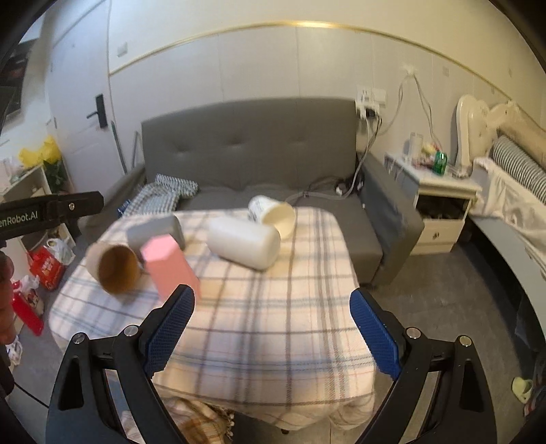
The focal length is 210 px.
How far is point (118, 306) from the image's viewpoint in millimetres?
264

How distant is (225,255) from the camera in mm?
334

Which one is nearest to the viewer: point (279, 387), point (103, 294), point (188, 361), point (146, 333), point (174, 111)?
point (146, 333)

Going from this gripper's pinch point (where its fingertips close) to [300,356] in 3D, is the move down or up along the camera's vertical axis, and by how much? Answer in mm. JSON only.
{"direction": "down", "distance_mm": 112}

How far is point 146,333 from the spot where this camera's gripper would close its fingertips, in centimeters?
8.2

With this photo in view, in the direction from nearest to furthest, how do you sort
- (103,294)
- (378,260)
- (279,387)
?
(279,387) < (103,294) < (378,260)

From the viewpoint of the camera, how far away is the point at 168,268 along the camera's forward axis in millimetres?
234

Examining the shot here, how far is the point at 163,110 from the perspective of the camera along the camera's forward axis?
3.137 feet

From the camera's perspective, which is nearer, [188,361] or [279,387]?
[279,387]

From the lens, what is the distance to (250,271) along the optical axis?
333 mm

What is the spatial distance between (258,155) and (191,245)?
0.70m

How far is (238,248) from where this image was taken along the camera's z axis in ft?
1.02

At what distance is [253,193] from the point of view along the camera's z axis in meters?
1.00

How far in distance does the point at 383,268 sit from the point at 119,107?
168.8 centimetres

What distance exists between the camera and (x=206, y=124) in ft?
3.02

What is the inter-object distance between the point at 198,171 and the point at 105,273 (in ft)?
2.68

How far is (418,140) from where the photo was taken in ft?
2.80

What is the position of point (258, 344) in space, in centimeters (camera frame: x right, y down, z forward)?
(-1.8, 14.0, 22.9)

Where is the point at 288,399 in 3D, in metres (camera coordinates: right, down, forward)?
(0.017, 0.181, 0.170)

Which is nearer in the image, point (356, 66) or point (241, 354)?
point (241, 354)

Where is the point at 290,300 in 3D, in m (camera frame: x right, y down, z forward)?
(0.025, 0.099, 0.284)

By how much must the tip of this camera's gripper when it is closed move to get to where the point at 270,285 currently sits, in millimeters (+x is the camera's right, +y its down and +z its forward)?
(-5, 47, 179)

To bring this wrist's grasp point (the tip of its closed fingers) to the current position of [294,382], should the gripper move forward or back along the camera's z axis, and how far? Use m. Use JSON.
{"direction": "forward", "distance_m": 0.057}

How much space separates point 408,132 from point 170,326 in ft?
4.34

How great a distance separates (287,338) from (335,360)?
0.217ft

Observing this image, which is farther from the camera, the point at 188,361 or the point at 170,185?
the point at 170,185
